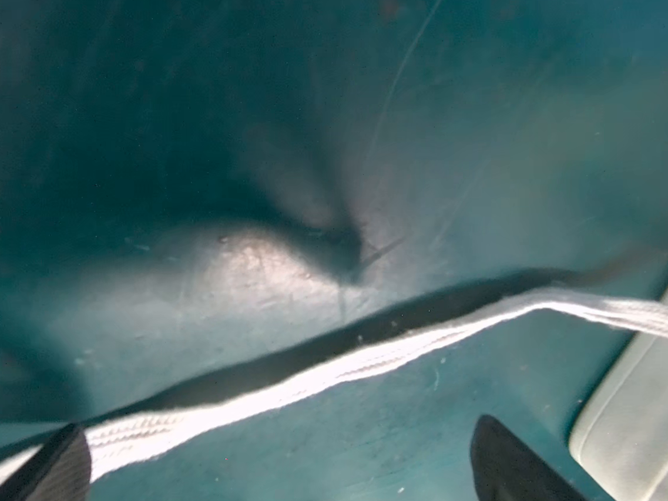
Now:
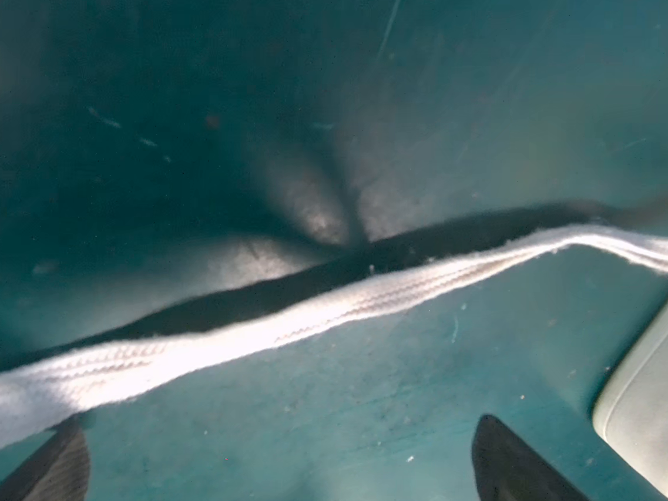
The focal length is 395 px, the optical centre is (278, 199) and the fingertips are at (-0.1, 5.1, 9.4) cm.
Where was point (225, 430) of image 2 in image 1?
[234, 476]
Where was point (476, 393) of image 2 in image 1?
[459, 430]
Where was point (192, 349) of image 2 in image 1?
[207, 415]
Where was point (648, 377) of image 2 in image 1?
[614, 410]
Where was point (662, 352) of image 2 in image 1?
[626, 388]
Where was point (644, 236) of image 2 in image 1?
[599, 297]
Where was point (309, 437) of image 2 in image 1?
[308, 477]
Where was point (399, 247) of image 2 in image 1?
[383, 319]
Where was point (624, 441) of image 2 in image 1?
[596, 467]
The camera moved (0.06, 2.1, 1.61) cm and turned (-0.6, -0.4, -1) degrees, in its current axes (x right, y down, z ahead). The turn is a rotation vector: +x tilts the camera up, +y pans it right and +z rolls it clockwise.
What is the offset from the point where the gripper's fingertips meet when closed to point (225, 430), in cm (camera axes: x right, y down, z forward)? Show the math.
Match in image 1: (234, 476)
Lens distortion: small, but non-square pixels can throw off triangulation
Depth by eye ≈ 12.0 cm
Right of the camera ≈ -1.6 cm
Down from the camera ≈ 6.5 cm
From the fingertips = (right, down, depth) - fingertips = (-1.6, 6.5, 12.0) - (-0.1, 5.1, 9.4) = (-1.5, 1.4, 2.6) cm
Would the fingertips close on that exact spot? no
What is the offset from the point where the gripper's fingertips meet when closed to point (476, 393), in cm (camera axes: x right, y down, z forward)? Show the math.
Match in image 1: (459, 430)
Lens distortion: small, but non-square pixels can throw off triangulation
Depth by eye ≈ 14.9 cm
Right of the camera ≈ 7.5 cm
Down from the camera ≈ 6.8 cm
From the fingertips = (right, down, depth) - fingertips = (7.5, 6.8, 14.9) - (-0.1, 5.1, 9.4) = (7.6, 1.7, 5.5) cm
Would the fingertips close on that exact spot? no
